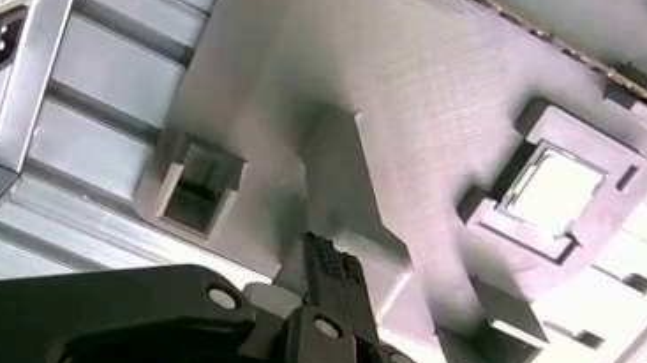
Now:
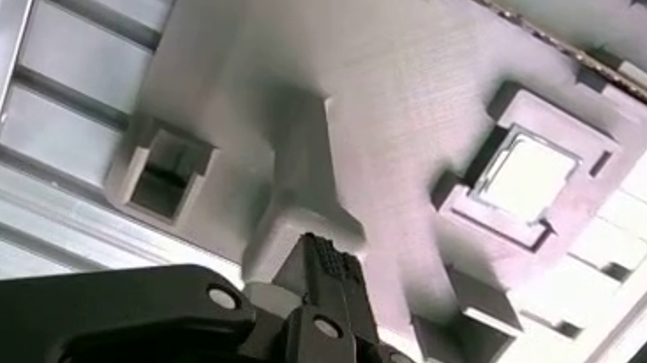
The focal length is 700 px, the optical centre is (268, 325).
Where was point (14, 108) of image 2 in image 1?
[47, 122]
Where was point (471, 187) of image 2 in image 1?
[498, 201]
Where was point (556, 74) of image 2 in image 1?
[584, 91]
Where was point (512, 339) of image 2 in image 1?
[537, 350]
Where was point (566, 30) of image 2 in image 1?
[595, 47]
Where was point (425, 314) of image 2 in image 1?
[450, 325]
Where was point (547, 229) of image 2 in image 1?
[572, 242]
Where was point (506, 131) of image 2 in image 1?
[534, 146]
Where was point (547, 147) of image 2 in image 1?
[574, 161]
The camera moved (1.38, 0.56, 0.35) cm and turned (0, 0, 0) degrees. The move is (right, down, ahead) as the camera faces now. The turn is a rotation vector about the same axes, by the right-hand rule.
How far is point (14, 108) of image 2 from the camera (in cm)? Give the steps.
In image 1: (47, 122)
Lens distortion: small
Without the rotation = (47, 122) rotated by (0, 0, 0) degrees = (47, 122)
Disparity in x = 47 - 14 = 33 px
Pixels from centre = 47 - 268 = -221 px
Depth = (focal length * move right - pixels from centre * move ahead) / disparity = (700 * 1.38 - (-221) * 0.35) / 33 = (966 - (-77.35)) / 33 = 1043.35 / 33 = 31.6 cm
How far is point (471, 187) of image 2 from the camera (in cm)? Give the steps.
In image 1: (498, 201)
Lens distortion: small
Without the rotation = (498, 201) rotated by (0, 0, 0) degrees = (498, 201)
Disparity in x = 498 - 471 = 27 px
Pixels from centre = 498 - 268 = 230 px
Depth = (focal length * move right - pixels from centre * move ahead) / disparity = (700 * 1.38 - 230 * 0.35) / 27 = (966 - 80.5) / 27 = 885.5 / 27 = 32.8 cm
